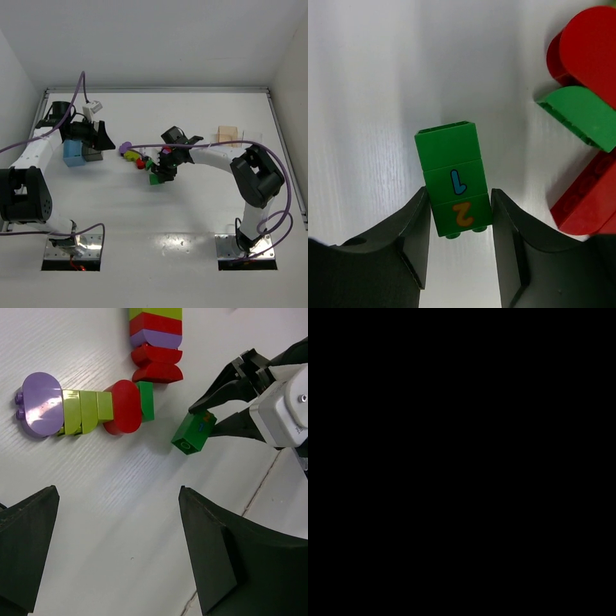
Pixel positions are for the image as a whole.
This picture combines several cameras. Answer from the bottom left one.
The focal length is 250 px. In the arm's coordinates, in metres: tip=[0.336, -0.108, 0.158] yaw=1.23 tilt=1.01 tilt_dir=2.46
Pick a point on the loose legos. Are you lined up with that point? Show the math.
Loose legos: at (88, 410)
Spot straight below the gripper: (58, 485)
Offset right in the image: about 0.023 m
Offset up in the image: about 0.080 m
Image right, in the arm's axes = (cos(yaw), sin(yaw)) = (cos(1.23), sin(1.23)) = (0.334, 0.942)
Image up, in the arm's axes = (-sin(yaw), cos(yaw)) = (-0.942, 0.334)
Move = offset right * image right + offset up * image up = 0.023 * (0.334, 0.942) + 0.080 * (-0.942, 0.334) = (-0.068, 0.048) m
Target = tip + move = (0.336, -0.108) + (-0.068, 0.048) = (0.268, -0.060) m
Distance to move = sqrt((-0.068)^2 + 0.048^2) = 0.083 m
Lined up (within 0.02 m)? 0.083 >= 0.02, so no
